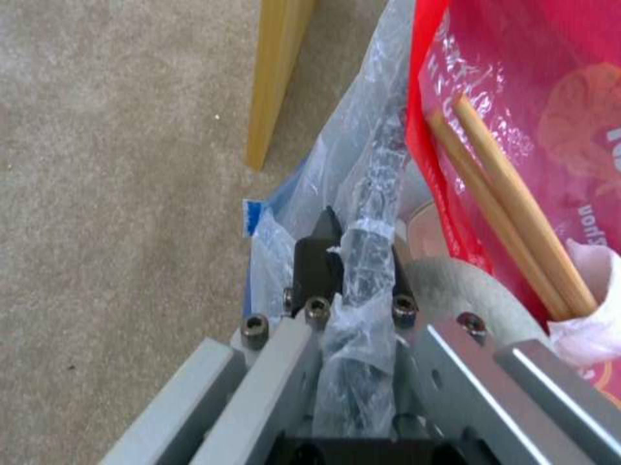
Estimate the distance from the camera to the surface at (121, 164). approximately 0.399 m
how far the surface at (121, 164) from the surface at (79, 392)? approximately 0.205 m
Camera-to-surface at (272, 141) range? approximately 0.466 m
